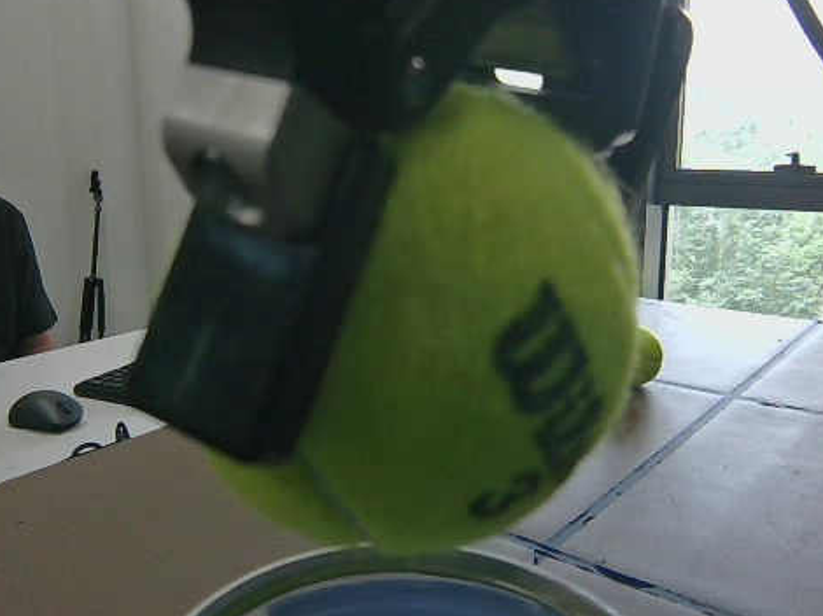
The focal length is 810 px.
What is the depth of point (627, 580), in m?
0.521
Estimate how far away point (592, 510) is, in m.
0.617
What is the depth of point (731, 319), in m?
1.190
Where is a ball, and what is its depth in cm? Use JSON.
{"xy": [477, 375], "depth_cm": 13.4}
